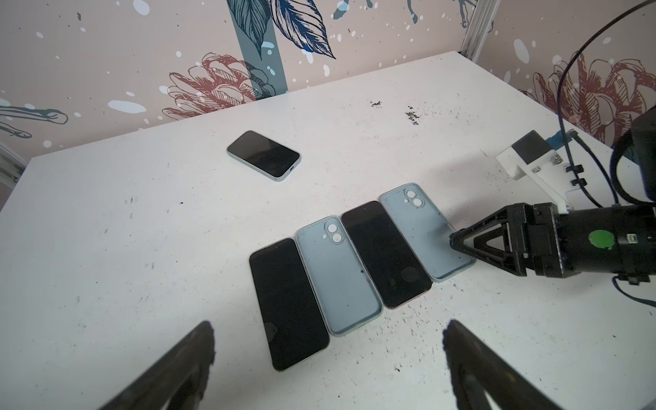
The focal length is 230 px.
**Question:** Is the pale phone case seen at [420, 221] right of the gripper or left of it? Answer in JSON.
**Answer:** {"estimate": "right"}

**Question:** How far does the arm still need to advance before the fingertips are even with the pale phone case seen at [420, 221] in inches? Answer in JSON.
**Answer:** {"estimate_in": 9.8}

